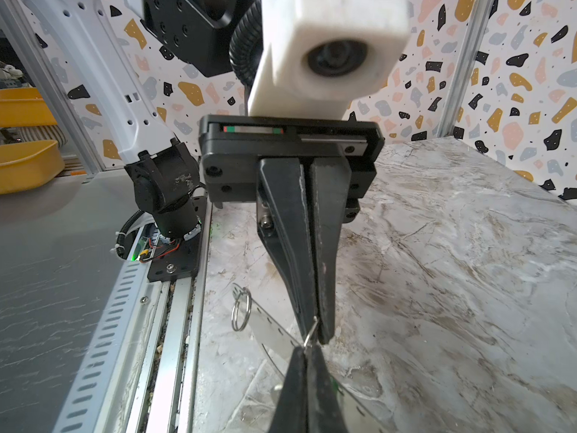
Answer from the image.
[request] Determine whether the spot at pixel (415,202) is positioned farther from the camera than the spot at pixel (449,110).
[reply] No
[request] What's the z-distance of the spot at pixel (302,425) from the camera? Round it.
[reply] Approx. 6 centimetres
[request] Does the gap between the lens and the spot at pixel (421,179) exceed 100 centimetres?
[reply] No
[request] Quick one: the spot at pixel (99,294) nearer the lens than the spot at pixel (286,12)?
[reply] No
